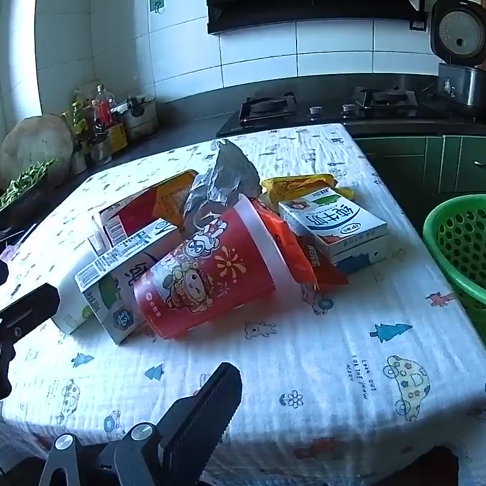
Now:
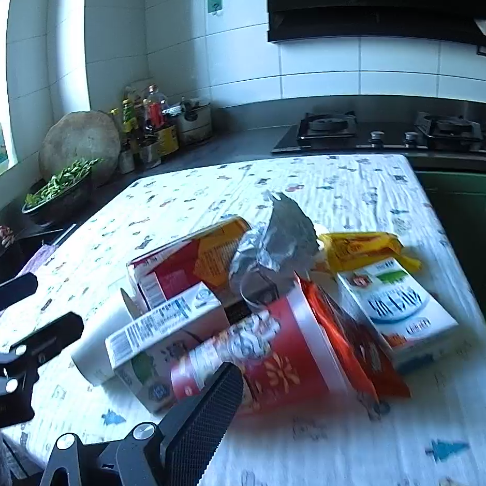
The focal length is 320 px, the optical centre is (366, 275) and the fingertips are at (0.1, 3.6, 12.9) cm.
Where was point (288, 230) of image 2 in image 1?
[233, 167]
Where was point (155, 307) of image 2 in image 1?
[118, 243]
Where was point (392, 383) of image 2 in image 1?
[331, 272]
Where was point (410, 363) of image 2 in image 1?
[348, 262]
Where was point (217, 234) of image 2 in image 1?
[172, 182]
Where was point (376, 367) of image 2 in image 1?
[314, 262]
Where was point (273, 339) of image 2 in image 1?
[221, 235]
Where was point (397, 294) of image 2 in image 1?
[332, 210]
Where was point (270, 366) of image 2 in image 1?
[219, 257]
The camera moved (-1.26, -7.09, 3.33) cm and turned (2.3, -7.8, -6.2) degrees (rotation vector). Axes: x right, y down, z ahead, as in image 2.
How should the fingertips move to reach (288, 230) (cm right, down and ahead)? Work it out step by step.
In image 1: (233, 167)
Lens distortion: too large to triangulate
Depth ~ 28.6 cm
Right of the camera ~ -7.2 cm
Down from the camera ~ -4.2 cm
From the fingertips = (right, down, depth) - fingertips = (-7.2, -4.2, 28.6) - (0.1, 3.6, 12.9) = (-7.3, -7.8, 15.7) cm
Would closing now pinch that exact spot? no
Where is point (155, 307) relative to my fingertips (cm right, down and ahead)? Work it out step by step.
In image 1: (118, 243)
Lens distortion: too large to triangulate
Depth ~ 24.4 cm
Right of the camera ~ -19.3 cm
Down from the camera ~ 2.9 cm
From the fingertips = (right, down, depth) - fingertips = (-19.3, 2.9, 24.4) - (0.1, 3.6, 12.9) = (-19.4, -0.7, 11.5) cm
Would closing now pinch that exact spot? no
